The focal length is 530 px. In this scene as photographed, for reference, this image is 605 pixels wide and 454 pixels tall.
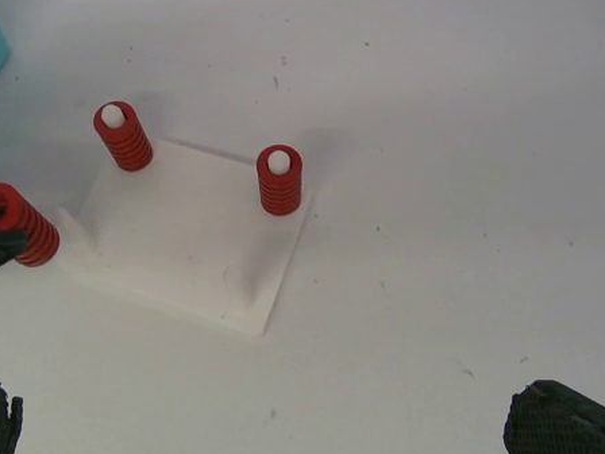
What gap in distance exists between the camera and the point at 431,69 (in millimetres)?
463

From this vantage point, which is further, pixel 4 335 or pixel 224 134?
pixel 224 134

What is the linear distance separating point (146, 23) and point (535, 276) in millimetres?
393

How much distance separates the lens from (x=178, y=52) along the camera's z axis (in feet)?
1.53

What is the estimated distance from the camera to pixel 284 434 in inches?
13.49

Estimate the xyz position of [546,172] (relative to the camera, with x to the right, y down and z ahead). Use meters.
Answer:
(0.187, -0.042, 0.425)

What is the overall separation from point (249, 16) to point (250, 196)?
0.19 metres

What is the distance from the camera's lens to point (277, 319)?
1.221ft

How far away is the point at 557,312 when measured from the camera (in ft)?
1.25

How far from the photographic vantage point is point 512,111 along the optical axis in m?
0.45

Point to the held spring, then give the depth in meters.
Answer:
(12,224), 0.259 meters

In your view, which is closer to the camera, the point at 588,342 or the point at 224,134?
the point at 588,342

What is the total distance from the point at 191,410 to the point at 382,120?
0.27 metres

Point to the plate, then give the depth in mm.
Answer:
[191,238], 388 mm

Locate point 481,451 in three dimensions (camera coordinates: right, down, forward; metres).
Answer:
(0.112, 0.142, 0.343)

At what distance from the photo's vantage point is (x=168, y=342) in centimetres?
36.4

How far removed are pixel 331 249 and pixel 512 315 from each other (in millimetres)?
132

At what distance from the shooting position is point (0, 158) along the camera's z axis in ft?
1.38

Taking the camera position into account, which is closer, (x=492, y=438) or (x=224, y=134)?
(x=492, y=438)
